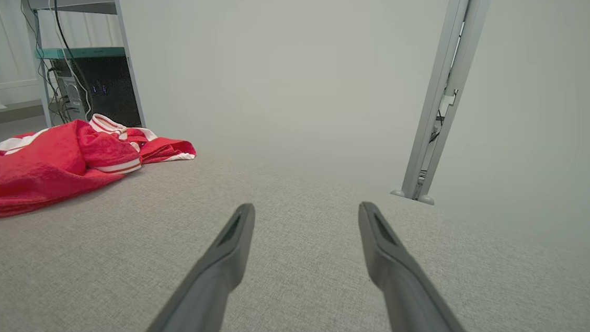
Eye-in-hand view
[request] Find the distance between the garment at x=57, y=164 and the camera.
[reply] 31.4 cm
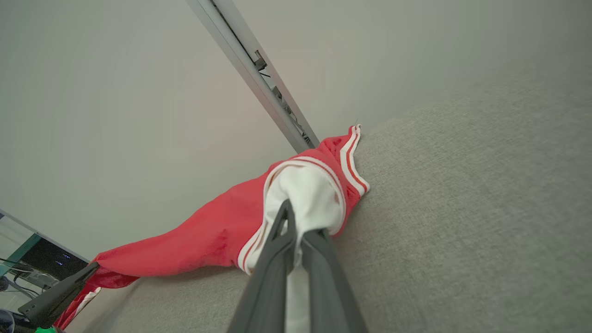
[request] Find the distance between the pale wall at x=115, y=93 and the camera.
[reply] 51.4 cm
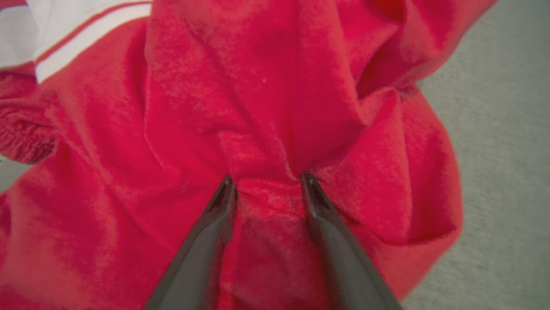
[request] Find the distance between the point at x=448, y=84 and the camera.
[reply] 14.0 cm
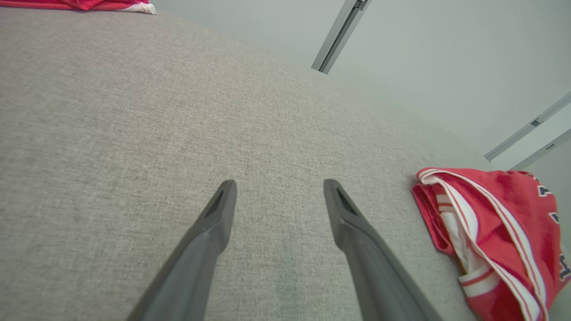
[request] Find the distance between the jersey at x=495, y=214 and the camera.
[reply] 20.6 cm
